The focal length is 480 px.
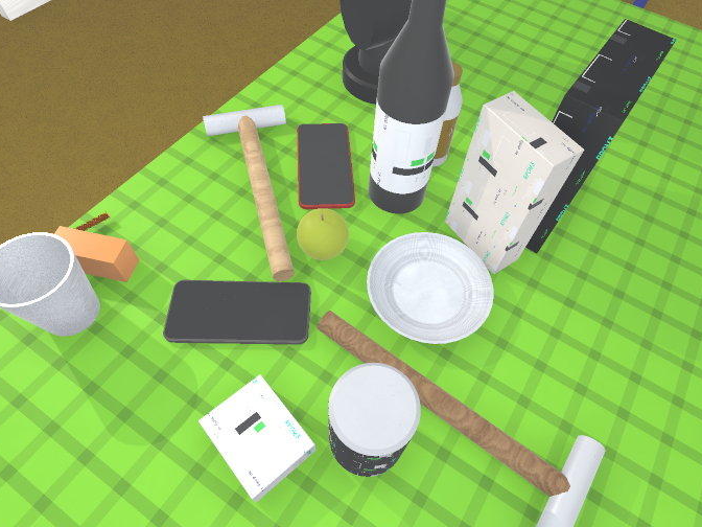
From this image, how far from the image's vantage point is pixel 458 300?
0.552 metres

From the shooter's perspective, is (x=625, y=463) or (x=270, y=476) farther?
(x=625, y=463)

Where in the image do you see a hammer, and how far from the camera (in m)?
(259, 177), 0.613 m

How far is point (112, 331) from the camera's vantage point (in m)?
0.524

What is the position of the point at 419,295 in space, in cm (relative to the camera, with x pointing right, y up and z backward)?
(7.9, -3.7, -55.4)

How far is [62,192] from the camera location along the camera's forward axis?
175.8cm

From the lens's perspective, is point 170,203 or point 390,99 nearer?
point 390,99

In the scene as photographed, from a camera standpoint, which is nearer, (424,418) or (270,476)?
(270,476)

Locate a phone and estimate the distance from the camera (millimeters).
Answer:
(238,313), 531 millimeters

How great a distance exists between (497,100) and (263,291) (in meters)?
0.318

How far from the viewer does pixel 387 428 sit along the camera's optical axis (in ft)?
1.216

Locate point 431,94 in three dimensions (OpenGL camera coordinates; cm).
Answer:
(7.9, 16.4, -46.5)

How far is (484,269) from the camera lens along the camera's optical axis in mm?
556

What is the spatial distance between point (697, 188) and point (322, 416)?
60.9 cm

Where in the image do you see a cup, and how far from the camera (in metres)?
[33, 277], 0.508 metres

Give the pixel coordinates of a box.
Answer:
[257,437]

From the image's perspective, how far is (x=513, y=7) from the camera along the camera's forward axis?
2.919 ft

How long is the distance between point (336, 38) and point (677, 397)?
71.8 centimetres

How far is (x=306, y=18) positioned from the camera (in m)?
2.389

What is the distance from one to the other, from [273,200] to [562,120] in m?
0.338

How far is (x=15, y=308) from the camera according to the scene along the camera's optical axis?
439 millimetres
